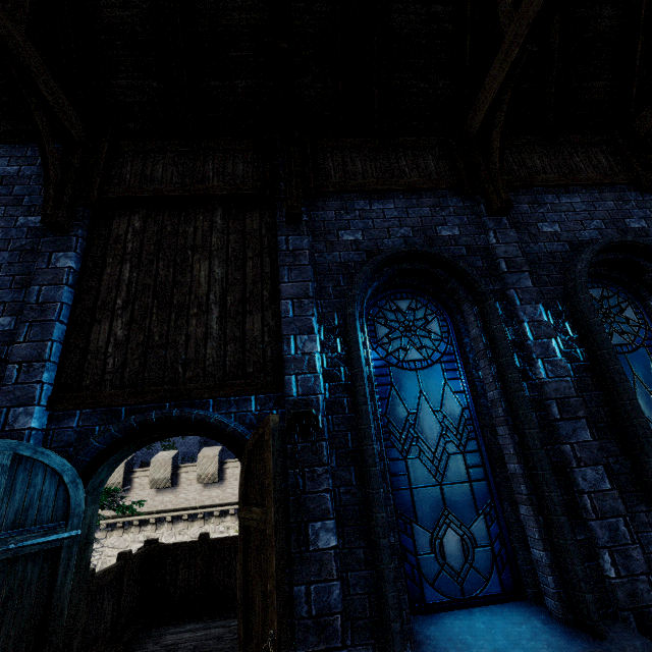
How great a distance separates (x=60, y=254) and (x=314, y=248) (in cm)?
323

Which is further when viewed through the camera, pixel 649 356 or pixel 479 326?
pixel 649 356

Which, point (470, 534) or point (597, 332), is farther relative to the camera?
point (597, 332)

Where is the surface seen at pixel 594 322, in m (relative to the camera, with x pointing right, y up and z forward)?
(3.29, 0.04, 3.99)

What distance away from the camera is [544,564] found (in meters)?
3.15

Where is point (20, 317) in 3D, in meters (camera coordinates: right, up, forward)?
(-3.61, 0.10, 3.86)

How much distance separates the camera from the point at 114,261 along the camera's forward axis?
4.30 m

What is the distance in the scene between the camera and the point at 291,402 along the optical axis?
11.8ft

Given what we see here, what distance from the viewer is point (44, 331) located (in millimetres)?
3736

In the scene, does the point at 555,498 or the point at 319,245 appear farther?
the point at 319,245

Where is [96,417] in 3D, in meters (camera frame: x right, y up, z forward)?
(-2.51, -1.00, 3.57)

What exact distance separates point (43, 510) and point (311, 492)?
244cm

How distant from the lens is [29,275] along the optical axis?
13.4 ft

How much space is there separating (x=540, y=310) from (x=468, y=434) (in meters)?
1.86

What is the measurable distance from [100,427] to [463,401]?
4.25 m

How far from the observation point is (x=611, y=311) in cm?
483

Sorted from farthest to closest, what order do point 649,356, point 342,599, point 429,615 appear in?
point 649,356 → point 429,615 → point 342,599

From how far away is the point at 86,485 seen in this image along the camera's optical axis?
11.1ft

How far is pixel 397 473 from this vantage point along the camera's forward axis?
380 cm

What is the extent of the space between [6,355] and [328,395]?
3660mm

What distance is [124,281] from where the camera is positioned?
4.20 meters

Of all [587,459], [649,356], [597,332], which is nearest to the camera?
[587,459]

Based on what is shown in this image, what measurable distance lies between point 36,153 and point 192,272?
126 inches
